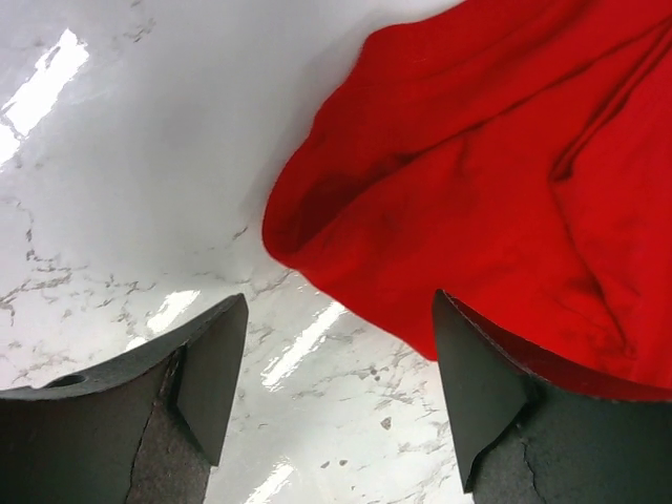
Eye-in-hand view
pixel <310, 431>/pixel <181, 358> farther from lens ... Pixel <310, 431>.
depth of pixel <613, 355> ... 0.272 meters.
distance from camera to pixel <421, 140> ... 0.157 meters.
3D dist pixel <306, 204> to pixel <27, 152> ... 0.085 meters.
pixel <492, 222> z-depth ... 0.189 meters.
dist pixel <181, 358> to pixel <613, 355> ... 0.287 meters.
